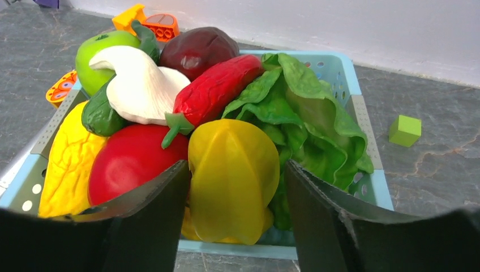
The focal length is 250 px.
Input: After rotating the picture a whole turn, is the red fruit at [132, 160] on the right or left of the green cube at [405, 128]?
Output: left
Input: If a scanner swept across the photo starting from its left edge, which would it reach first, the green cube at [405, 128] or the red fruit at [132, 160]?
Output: the red fruit
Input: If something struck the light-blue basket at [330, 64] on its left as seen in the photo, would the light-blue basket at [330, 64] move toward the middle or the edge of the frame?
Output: the edge
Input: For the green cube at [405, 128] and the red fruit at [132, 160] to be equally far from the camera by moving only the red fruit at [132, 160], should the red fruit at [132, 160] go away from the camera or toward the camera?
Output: away from the camera
